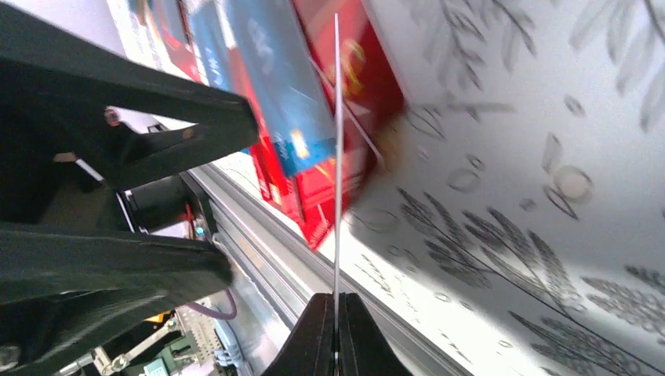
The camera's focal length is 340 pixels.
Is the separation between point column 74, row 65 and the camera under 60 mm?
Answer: Nope
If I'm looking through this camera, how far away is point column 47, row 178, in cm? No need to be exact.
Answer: 12 cm from the camera.
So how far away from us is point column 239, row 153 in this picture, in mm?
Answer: Estimated at 225 mm.
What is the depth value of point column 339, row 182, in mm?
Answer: 122 mm from the camera.
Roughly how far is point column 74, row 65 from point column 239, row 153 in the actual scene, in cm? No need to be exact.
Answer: Somewhere around 14 cm.
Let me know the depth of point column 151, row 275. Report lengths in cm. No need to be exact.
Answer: Its depth is about 7 cm.
